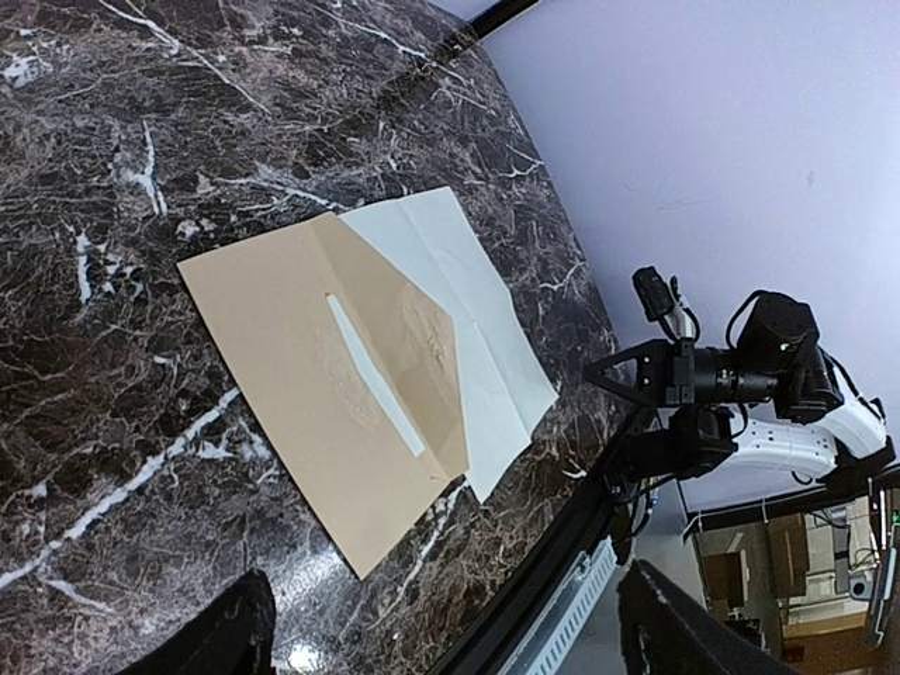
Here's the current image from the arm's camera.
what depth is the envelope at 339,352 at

31.2 centimeters

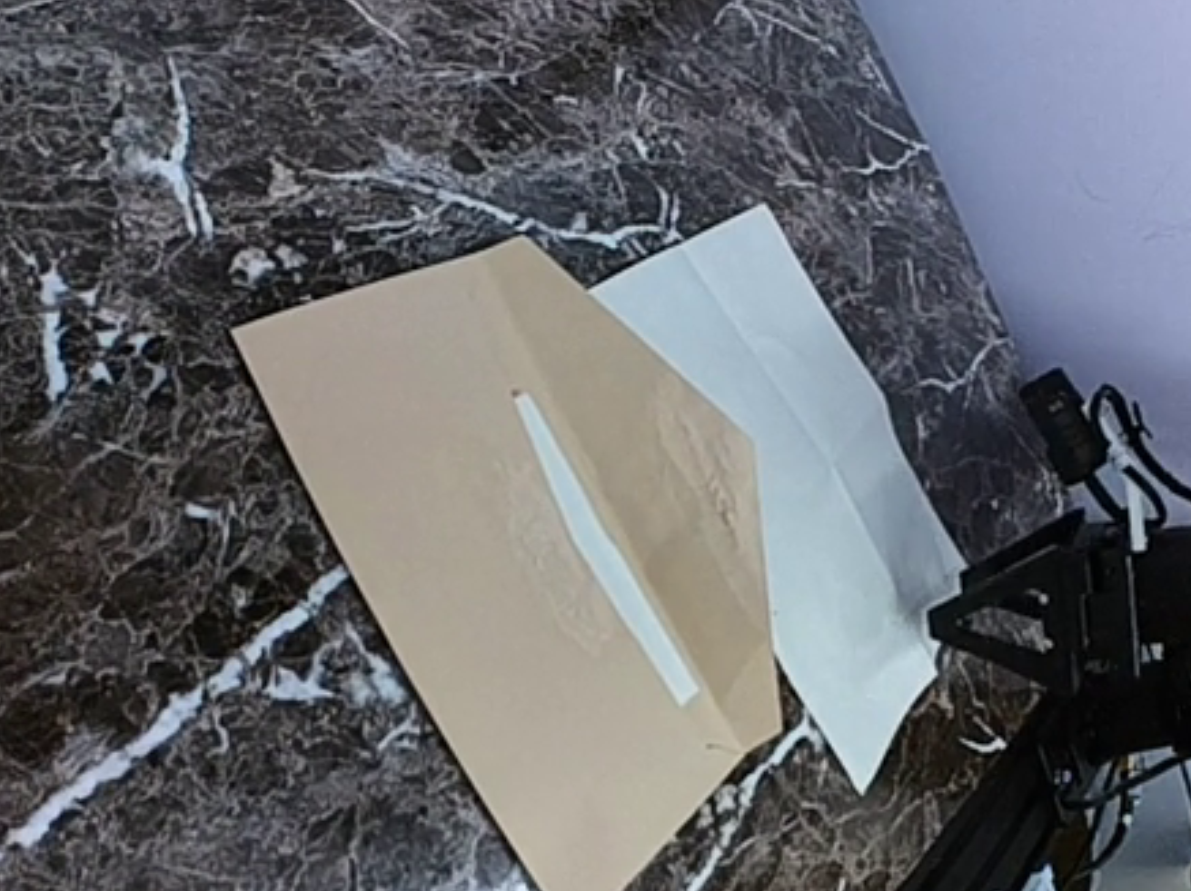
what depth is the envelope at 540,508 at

31.9 centimeters

